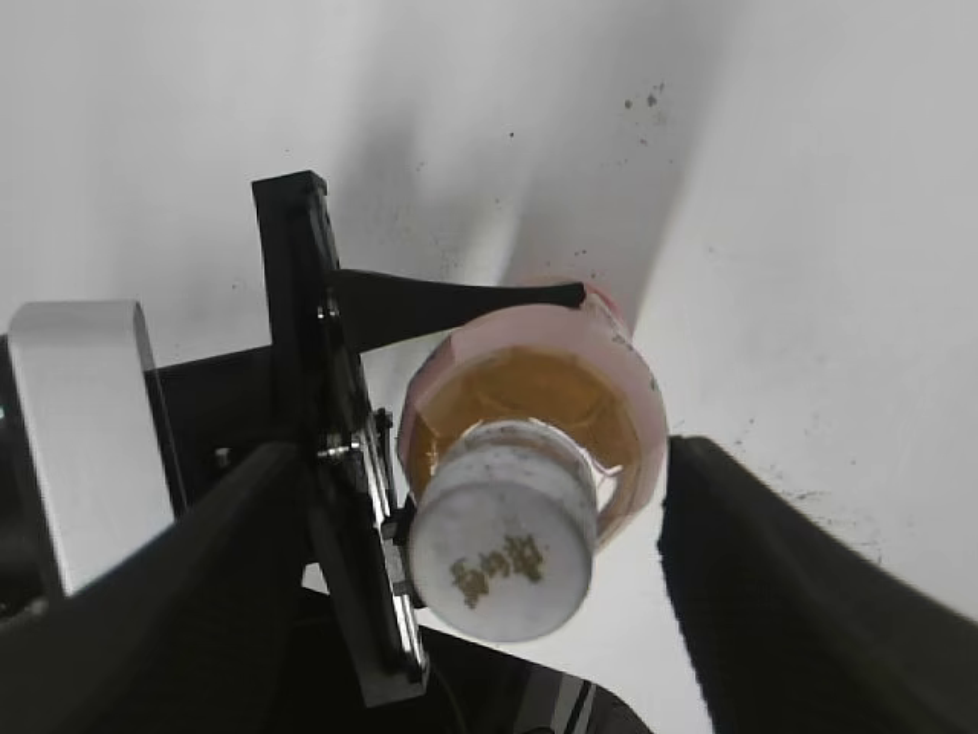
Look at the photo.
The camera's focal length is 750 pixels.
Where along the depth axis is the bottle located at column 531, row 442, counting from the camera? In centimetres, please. 12.5 cm
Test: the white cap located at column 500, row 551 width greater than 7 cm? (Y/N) N
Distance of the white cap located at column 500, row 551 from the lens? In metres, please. 0.117 m
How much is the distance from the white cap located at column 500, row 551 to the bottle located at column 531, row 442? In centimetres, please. 1.8 cm
